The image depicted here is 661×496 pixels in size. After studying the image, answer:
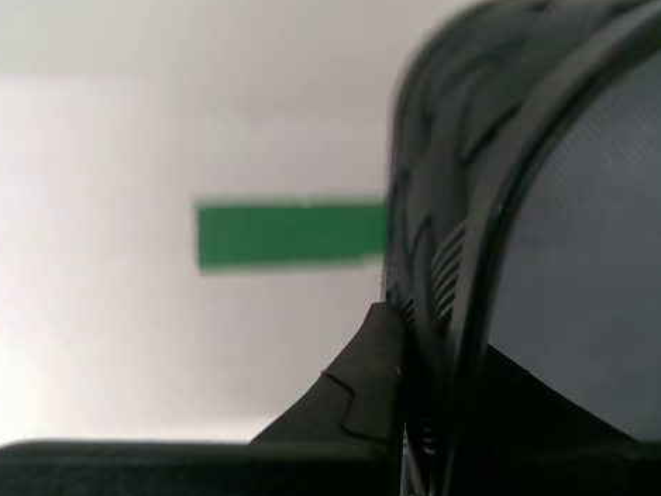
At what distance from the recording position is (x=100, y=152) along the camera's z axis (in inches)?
6.55

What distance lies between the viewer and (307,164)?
7.06 inches

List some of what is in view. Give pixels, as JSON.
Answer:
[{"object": "basket wall", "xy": [523, 217]}]

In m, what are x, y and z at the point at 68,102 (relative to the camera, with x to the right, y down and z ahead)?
(-0.078, -0.043, 0.163)

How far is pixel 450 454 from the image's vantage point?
0.245 ft

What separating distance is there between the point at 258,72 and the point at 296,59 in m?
0.013

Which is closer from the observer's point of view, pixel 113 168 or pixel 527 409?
pixel 527 409

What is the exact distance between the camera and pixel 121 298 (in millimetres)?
186

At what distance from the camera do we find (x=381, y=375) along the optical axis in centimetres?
7.2

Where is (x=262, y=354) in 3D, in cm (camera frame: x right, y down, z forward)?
(-2.5, 4.0, 20.8)

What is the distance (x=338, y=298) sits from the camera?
20.1cm

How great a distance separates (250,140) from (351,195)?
38 mm

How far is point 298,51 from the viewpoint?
0.173m

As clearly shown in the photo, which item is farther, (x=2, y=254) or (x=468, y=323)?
(x=2, y=254)

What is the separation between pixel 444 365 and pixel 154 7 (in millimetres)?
143

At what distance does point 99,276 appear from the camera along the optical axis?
18.0 cm

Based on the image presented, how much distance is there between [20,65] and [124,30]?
31 mm
